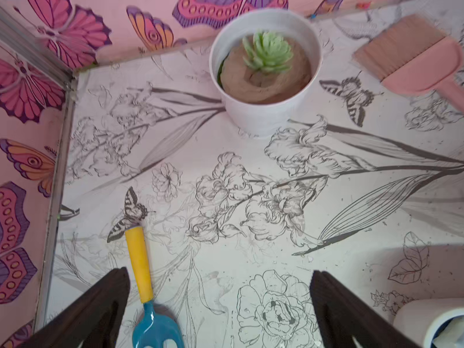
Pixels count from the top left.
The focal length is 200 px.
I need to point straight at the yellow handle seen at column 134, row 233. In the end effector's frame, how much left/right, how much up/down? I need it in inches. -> It's 5 inches to the left and 5 inches down.
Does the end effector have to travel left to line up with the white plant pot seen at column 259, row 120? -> No
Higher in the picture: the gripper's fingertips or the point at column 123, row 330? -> The gripper's fingertips are higher in the picture.
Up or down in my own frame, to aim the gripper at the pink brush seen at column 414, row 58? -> In the gripper frame, pointing straight at the pink brush seen at column 414, row 58 requires the gripper to move up.
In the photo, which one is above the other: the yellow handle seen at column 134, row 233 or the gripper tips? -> In the photo, the yellow handle seen at column 134, row 233 is above the gripper tips.
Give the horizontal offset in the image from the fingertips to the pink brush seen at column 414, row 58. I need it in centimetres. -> 30 centimetres to the right or so.
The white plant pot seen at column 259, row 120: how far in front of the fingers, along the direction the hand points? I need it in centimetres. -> Around 18 centimetres forward.
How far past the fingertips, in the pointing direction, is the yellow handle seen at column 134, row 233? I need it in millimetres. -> The yellow handle seen at column 134, row 233: 165 millimetres.
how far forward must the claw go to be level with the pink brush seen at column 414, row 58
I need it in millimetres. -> About 285 millimetres along the axis.
